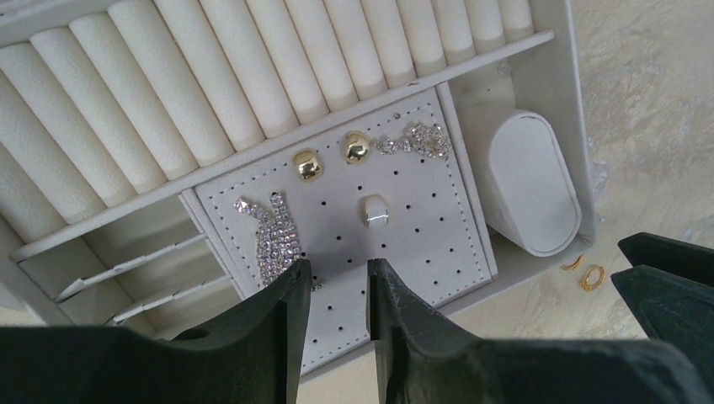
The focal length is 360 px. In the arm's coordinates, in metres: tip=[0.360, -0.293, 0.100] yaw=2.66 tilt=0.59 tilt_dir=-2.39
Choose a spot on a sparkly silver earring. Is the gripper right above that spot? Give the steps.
Sparkly silver earring: at (424, 139)
Spot straight below the gripper: (340, 259)
Gap right in the image ≈ 0.034 m
Gap up in the image ≈ 0.051 m
Image right, in the arm's axes = (cos(yaw), sin(yaw)) = (cos(2.66), sin(2.66)) = (-0.886, 0.463)
Image up, in the arm's axes = (-sin(yaw), cos(yaw)) = (-0.463, -0.886)
Move = gap right * image right + gap up * image up = 0.034 * (-0.886, 0.463) + 0.051 * (-0.463, -0.886) = (-0.054, -0.029) m
Target = tip + move = (0.360, -0.293) + (-0.054, -0.029) = (0.306, -0.322) m
Distance to move = sqrt((-0.054)^2 + (-0.029)^2) = 0.061 m
Lined up (within 0.02 m)? 0.061 >= 0.02, so no
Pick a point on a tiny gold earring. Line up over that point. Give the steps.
Tiny gold earring: at (306, 160)
Spot straight below the gripper: (340, 259)
Gap right in the image ≈ -0.013 m
Gap up in the image ≈ 0.043 m
Image right, in the arm's axes = (cos(yaw), sin(yaw)) = (cos(2.66), sin(2.66)) = (-0.886, 0.463)
Image up, in the arm's axes = (-sin(yaw), cos(yaw)) = (-0.463, -0.886)
Move = gap right * image right + gap up * image up = -0.013 * (-0.886, 0.463) + 0.043 * (-0.463, -0.886) = (-0.008, -0.044) m
Target = tip + move = (0.360, -0.293) + (-0.008, -0.044) = (0.352, -0.337) m
Distance to move = sqrt((-0.008)^2 + (-0.044)^2) = 0.045 m
Already lined up (within 0.02 m)? 0.045 >= 0.02, so no
